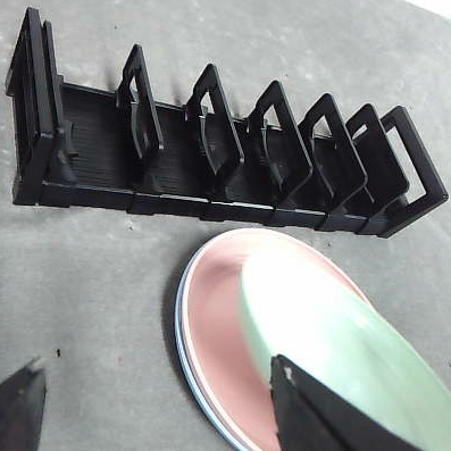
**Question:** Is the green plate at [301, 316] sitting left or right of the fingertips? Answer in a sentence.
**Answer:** It's right for the green plate at [301, 316].

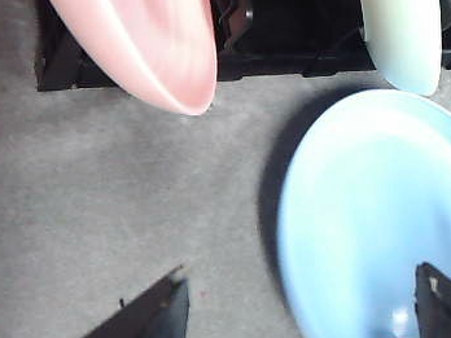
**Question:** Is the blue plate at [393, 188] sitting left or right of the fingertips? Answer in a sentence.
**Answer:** It's right for the blue plate at [393, 188].

